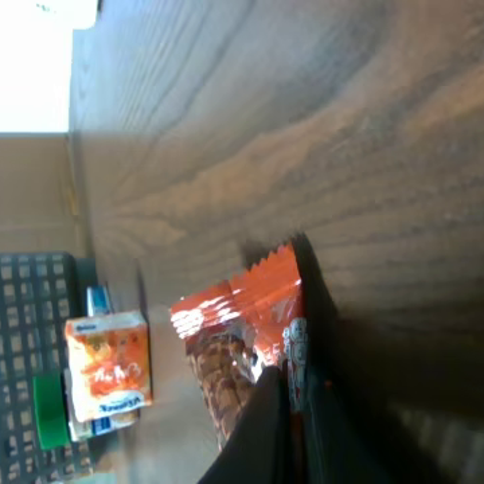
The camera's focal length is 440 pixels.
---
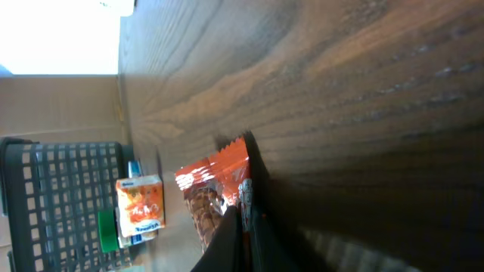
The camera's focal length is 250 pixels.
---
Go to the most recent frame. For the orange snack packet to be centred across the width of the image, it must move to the right.
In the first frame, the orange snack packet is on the left.
